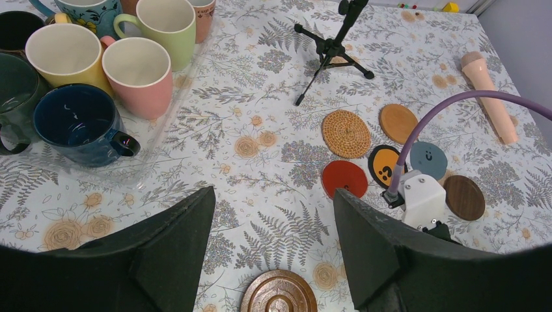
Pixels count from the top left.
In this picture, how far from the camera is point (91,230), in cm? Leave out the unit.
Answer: 37.0
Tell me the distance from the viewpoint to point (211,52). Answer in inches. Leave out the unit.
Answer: 20.7
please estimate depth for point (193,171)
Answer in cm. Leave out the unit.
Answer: 43.3
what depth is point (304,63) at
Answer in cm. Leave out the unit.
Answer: 57.2
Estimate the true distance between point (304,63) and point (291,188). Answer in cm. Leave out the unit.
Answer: 27.0
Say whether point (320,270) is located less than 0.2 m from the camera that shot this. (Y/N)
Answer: N.
